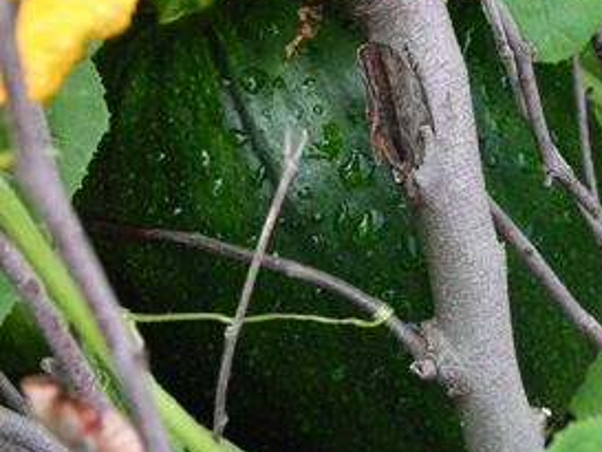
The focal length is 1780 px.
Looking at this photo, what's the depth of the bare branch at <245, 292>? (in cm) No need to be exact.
Roughly 75 cm from the viewpoint.

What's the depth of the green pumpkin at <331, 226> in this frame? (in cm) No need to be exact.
The camera is 102 cm from the green pumpkin at <331, 226>.

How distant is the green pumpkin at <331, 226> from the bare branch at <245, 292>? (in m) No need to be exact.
Approximately 0.28 m.

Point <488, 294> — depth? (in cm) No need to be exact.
The depth is 87 cm.

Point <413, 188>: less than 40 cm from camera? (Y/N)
N

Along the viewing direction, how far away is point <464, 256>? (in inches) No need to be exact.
Estimated at 34 in.

